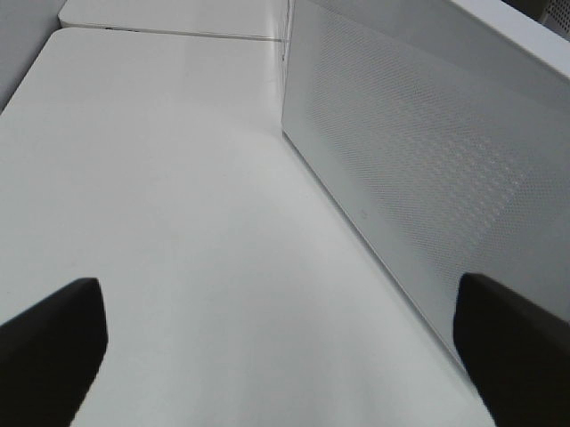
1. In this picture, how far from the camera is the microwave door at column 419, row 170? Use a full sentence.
The depth of the microwave door at column 419, row 170 is 13.0 inches.
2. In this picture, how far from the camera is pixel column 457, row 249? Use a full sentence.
The depth of pixel column 457, row 249 is 12.5 inches.
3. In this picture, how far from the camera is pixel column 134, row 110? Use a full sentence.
The depth of pixel column 134, row 110 is 21.6 inches.
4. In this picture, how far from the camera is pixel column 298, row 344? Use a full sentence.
The depth of pixel column 298, row 344 is 14.1 inches.
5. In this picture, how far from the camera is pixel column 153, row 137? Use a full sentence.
The depth of pixel column 153, row 137 is 20.4 inches.
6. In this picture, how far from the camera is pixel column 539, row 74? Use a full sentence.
The depth of pixel column 539, row 74 is 8.8 inches.
